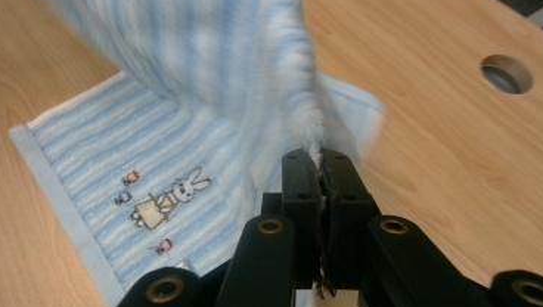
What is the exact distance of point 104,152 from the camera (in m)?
0.258

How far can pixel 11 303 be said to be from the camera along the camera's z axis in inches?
8.17

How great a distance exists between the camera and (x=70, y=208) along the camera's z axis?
0.236 metres

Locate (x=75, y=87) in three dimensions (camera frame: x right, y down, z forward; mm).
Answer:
(-172, -58, 288)

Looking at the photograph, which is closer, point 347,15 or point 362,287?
point 362,287

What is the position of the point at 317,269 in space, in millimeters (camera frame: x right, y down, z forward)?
(12, 30, 82)

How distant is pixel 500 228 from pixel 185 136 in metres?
0.255

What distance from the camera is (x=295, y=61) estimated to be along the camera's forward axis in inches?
5.58

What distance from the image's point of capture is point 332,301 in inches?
8.24

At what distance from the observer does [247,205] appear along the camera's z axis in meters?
0.212

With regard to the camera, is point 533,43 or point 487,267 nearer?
point 487,267

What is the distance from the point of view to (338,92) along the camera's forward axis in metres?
0.287

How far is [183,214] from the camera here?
236 mm

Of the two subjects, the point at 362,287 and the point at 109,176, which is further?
the point at 109,176

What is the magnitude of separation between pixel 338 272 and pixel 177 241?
0.172 metres

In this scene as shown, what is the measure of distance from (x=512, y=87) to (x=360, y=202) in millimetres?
315

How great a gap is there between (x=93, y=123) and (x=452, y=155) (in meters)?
0.299

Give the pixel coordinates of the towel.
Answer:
(213,52)
